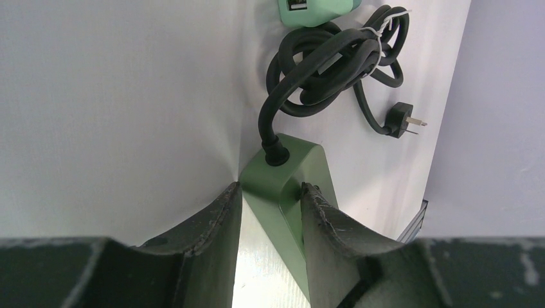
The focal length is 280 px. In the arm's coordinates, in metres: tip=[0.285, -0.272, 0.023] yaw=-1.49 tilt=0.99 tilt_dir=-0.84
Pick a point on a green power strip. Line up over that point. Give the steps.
Green power strip: pixel (303, 15)
Where the gripper would land: (271, 187)
Offset right in the image ≈ 0.029 m
Offset up in the image ≈ 0.086 m
Image right, in the arm's axes = (cos(yaw), sin(yaw)) = (cos(-1.49), sin(-1.49)) = (0.081, -0.997)
Image up, in the arm's axes = (-sin(yaw), cos(yaw)) = (0.997, 0.081)
Move = offset right * image right + offset up * image up = 0.029 * (0.081, -0.997) + 0.086 * (0.997, 0.081) = (0.088, -0.022) m
Target = tip + move = (0.285, -0.272) + (0.088, -0.022) = (0.373, -0.294) m
Length of the move = sqrt(0.088^2 + (-0.022)^2) = 0.091 m
Already lined up (within 0.02 m)? 0.091 >= 0.02, so no
